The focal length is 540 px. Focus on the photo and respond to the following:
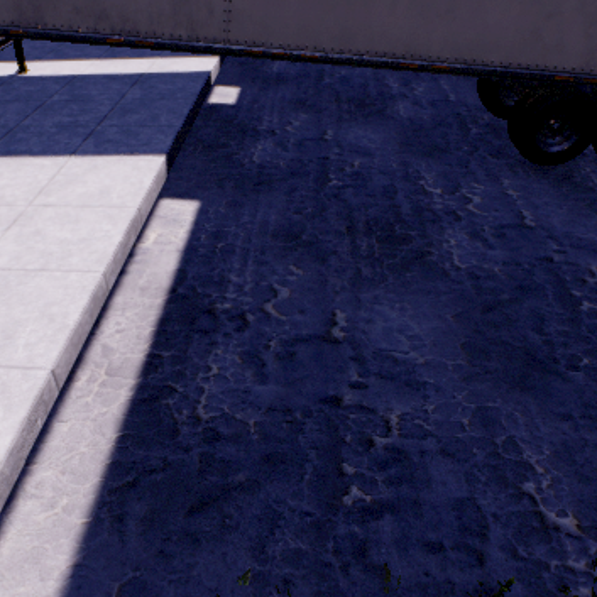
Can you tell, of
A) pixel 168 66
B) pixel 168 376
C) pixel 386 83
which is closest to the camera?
pixel 168 376

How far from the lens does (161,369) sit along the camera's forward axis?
14.9 ft

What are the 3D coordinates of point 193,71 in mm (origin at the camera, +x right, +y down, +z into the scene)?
(-1989, -4176, 10026)

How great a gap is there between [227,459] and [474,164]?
6550 mm

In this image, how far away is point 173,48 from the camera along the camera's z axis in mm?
7623

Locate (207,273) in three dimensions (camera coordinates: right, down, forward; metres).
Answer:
(-1.00, -0.26, 5.74)

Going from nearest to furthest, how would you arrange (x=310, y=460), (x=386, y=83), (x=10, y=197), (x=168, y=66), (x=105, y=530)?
(x=105, y=530) → (x=310, y=460) → (x=10, y=197) → (x=168, y=66) → (x=386, y=83)

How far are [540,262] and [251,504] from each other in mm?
4547

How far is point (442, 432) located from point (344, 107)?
7687 mm

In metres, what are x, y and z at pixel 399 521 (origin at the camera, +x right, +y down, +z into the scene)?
(0.66, 1.49, 3.64)

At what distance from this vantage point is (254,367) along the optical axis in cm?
466

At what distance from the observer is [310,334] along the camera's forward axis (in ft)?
16.7

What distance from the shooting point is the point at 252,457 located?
12.8ft

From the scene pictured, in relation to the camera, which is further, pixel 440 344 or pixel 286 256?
pixel 286 256

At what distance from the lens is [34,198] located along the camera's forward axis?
587 centimetres

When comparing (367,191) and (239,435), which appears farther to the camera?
(367,191)

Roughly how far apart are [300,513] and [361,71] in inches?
437

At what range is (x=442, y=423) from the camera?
14.4 feet

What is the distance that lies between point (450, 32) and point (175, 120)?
12.9 ft

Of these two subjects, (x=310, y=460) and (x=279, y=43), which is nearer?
(x=310, y=460)

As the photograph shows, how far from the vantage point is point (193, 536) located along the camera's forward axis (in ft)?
11.1

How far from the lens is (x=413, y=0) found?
735 cm

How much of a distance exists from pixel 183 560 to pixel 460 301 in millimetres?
3767
